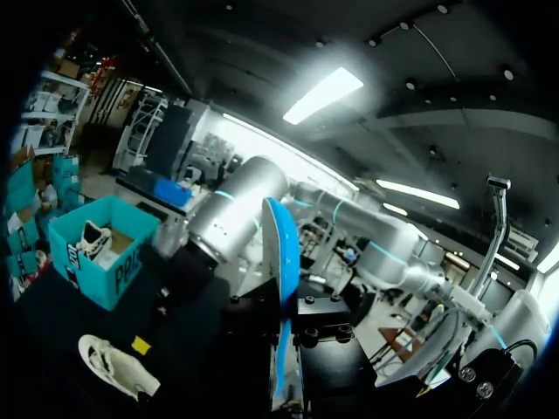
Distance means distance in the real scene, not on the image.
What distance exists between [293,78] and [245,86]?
165.3 cm

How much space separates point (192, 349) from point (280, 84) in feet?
13.345

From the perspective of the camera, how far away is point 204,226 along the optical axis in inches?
9.41

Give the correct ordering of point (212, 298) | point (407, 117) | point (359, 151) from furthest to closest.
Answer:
point (359, 151) → point (407, 117) → point (212, 298)

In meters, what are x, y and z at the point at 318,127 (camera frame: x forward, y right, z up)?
(4.510, 0.902, 2.363)

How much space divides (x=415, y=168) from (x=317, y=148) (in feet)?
9.727

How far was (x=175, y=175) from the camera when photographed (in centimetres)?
156.9

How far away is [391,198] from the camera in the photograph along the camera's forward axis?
5.631m

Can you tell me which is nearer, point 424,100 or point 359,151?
point 424,100

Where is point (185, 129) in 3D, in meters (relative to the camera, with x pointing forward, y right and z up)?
(1.382, -0.905, 0.781)

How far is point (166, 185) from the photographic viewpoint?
1.261 metres

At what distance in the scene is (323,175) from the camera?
5680 mm

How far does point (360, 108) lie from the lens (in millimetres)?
2720

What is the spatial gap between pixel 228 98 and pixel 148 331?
592.5 cm

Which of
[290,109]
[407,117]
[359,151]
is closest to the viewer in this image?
[407,117]

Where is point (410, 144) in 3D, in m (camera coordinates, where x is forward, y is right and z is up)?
(2.961, 2.578, 1.454)

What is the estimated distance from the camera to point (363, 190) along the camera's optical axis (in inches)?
227.30

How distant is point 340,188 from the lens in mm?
5824

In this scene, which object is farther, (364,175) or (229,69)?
(364,175)

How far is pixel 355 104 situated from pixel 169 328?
11.830ft

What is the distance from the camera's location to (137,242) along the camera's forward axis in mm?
444

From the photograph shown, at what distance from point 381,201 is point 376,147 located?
2536 millimetres

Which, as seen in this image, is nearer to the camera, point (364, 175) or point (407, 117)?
point (407, 117)
